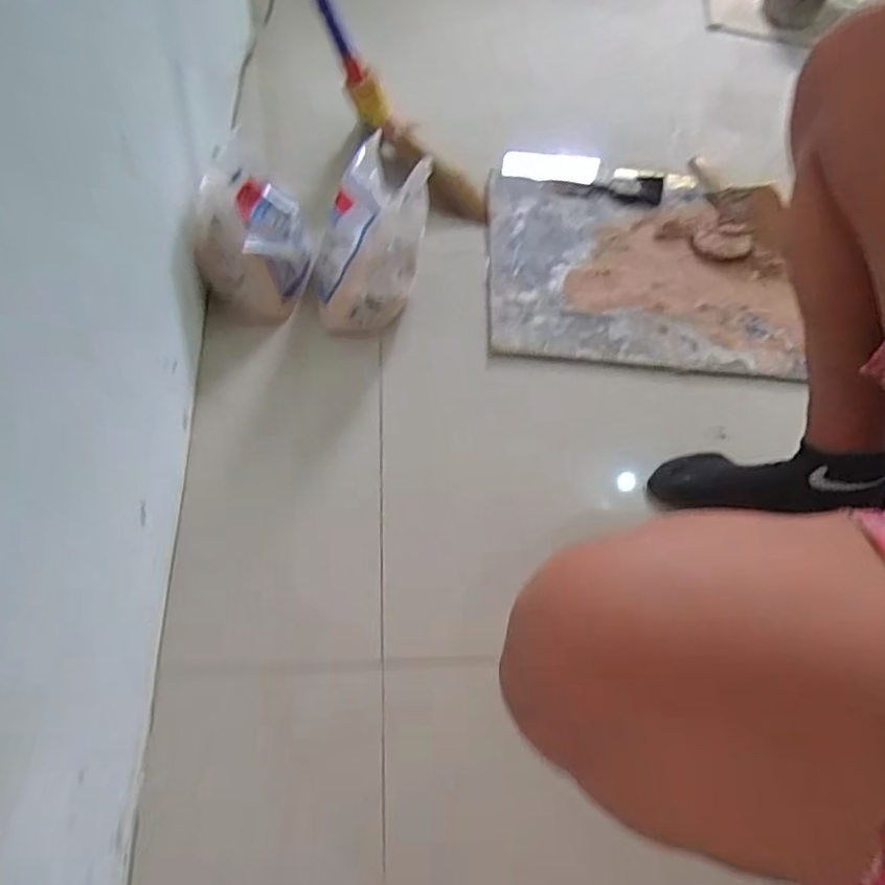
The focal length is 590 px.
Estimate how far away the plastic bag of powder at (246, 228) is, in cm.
75.9
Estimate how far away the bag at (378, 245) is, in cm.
76.7
